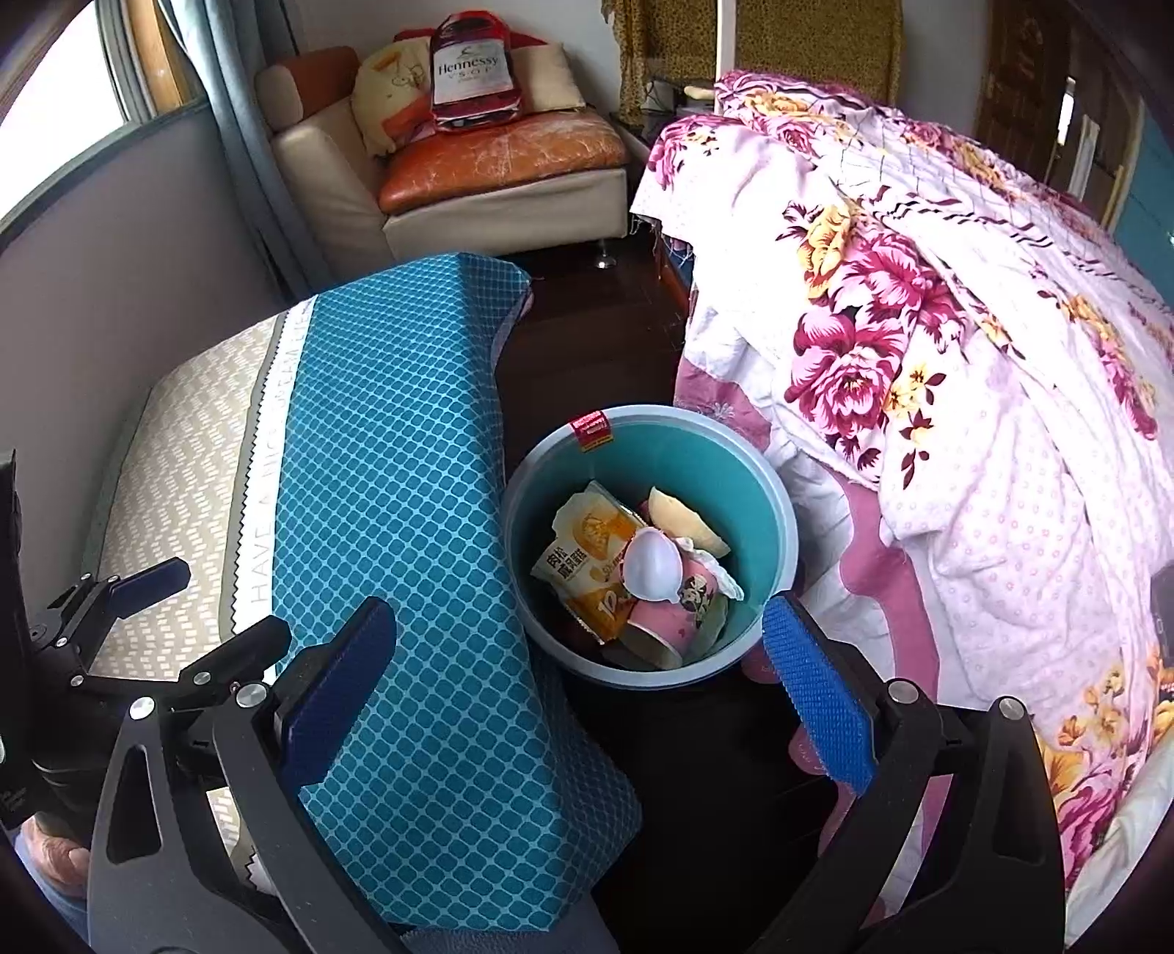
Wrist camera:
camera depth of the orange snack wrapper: 381 mm.
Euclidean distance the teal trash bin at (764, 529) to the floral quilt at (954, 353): 215 mm.
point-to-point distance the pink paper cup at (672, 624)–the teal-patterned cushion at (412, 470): 239 mm.
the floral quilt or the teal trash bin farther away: The teal trash bin.
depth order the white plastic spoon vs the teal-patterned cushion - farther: The white plastic spoon.
